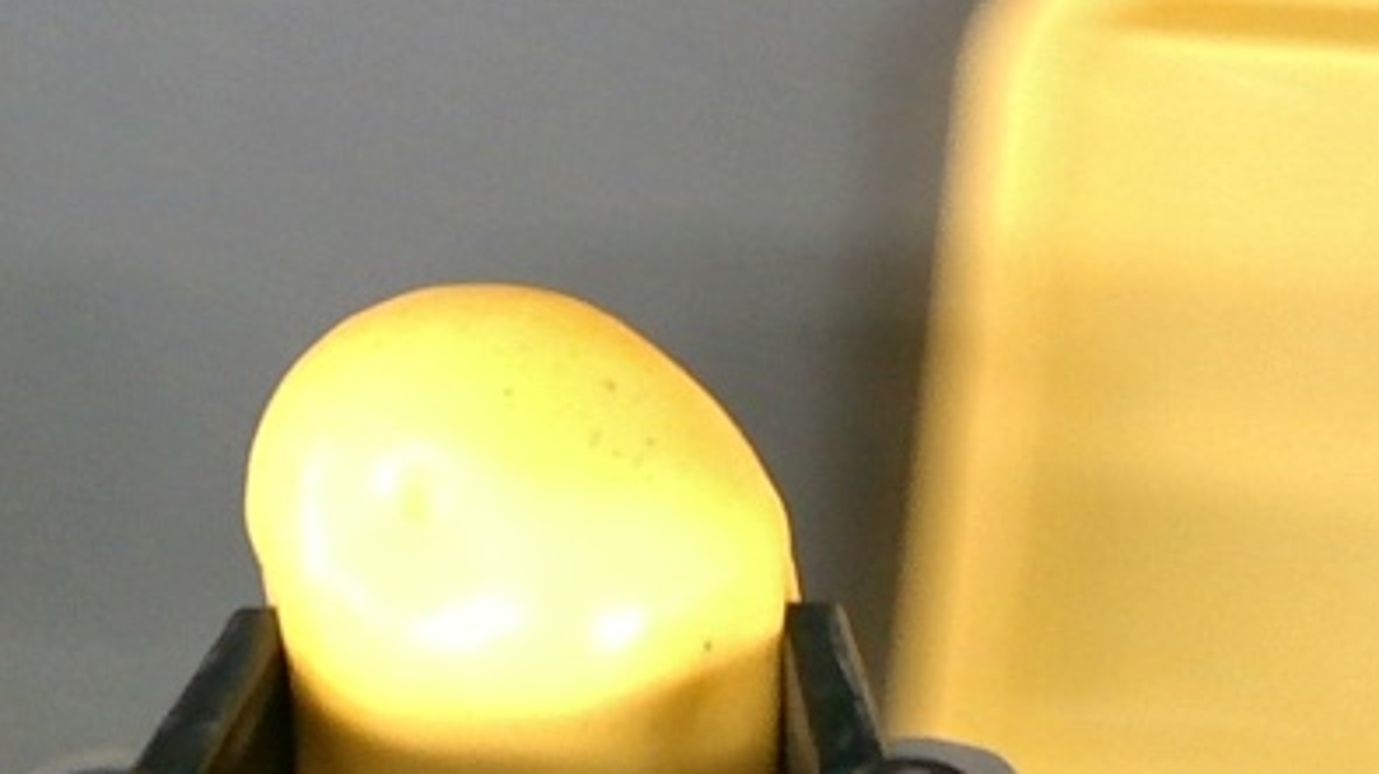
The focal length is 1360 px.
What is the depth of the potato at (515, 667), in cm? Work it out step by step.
Physical size ≈ 5.4 cm
Edge pixels: (291, 690), (782, 640)
Apparent size = √((782 − 291)² + (690 − 640)²) = 494 px
Depth = focal length × physical size / apparent size = 1360 × 5.4 / 494 = 14.9 cm
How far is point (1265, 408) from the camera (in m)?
0.329
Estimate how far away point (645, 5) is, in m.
0.317
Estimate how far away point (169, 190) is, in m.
0.323
